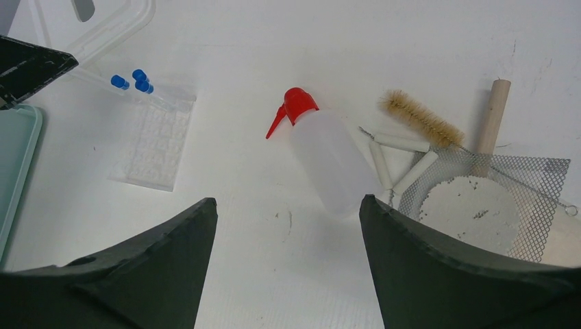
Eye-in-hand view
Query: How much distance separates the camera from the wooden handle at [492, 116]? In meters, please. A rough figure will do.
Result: 0.27 meters
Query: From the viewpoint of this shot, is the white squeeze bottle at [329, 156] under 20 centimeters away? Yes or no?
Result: no
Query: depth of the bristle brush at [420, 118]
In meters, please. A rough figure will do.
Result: 0.30 meters
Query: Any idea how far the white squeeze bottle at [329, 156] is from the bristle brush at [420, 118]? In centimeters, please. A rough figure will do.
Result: 10 centimeters
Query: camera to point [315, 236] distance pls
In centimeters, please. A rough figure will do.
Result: 33 centimeters
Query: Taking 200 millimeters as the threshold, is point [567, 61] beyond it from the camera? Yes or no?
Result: yes
